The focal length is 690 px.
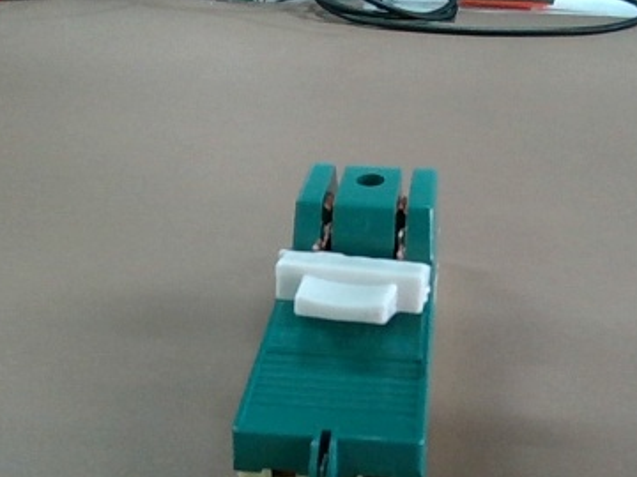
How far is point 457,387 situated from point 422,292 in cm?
4.3

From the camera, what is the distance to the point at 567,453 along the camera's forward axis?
0.565ft

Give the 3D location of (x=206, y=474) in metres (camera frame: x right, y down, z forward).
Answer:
(-0.029, 0.061, 0.175)

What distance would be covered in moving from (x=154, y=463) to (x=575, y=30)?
1.565 feet

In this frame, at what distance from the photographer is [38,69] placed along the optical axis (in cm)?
48.4

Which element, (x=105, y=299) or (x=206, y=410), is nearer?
(x=206, y=410)

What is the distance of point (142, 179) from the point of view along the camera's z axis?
1.090 ft

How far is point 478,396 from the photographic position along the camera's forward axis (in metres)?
0.193

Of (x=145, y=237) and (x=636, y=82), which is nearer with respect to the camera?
(x=145, y=237)

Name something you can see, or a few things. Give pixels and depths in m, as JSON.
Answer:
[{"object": "switch", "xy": [340, 361], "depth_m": 0.167}]

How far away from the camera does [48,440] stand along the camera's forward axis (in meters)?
0.189

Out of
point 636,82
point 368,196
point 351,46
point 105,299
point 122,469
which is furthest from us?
point 351,46

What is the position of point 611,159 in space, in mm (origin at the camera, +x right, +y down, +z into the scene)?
(144, -39, 331)

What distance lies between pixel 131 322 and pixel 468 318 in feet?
0.370

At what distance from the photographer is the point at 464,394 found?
7.66 inches

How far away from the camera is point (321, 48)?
511 millimetres

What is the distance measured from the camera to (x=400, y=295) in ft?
0.558

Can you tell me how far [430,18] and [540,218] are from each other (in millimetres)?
325
